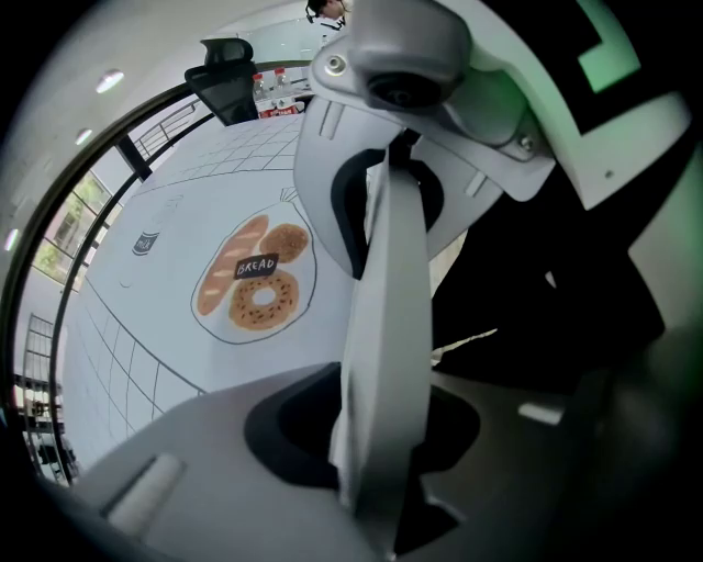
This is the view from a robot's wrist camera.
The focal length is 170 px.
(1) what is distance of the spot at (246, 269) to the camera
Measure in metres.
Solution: 0.147 metres
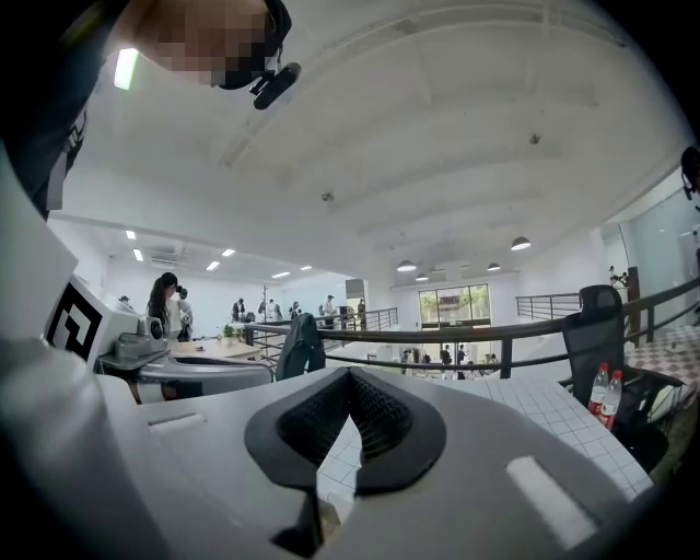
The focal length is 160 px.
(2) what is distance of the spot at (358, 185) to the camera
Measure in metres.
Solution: 2.771 metres
